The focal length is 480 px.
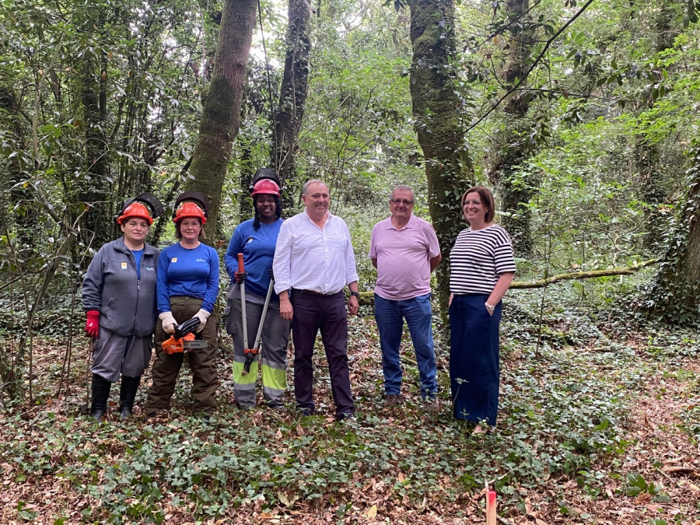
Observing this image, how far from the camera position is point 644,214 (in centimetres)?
1459

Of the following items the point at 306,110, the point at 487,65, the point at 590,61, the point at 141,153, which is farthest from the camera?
the point at 306,110

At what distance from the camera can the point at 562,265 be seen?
1185 centimetres

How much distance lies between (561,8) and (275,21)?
9413 mm

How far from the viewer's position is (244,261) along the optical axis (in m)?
4.92

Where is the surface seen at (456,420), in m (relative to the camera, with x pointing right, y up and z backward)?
(1.02, -1.50, -4.60)

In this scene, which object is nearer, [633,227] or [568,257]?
[568,257]

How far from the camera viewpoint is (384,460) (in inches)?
146

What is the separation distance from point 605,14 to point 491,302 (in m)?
15.0

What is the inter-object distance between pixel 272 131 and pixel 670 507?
8353 millimetres

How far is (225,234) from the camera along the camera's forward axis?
37.3ft

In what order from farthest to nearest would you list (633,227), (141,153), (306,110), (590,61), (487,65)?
(633,227), (306,110), (141,153), (487,65), (590,61)

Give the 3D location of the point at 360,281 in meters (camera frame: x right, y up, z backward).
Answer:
(0.24, -0.42, -10.98)

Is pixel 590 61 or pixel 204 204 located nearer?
pixel 590 61

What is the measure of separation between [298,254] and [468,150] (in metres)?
3.17

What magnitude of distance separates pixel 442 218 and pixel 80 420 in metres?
4.60

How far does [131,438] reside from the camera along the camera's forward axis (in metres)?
3.99

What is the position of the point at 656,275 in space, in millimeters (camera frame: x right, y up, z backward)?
(5929, -255, -9336)

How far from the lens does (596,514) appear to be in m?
3.27

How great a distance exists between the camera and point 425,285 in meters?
5.08

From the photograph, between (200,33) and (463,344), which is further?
(200,33)

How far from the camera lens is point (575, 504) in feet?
11.1

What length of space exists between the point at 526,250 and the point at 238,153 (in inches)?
346
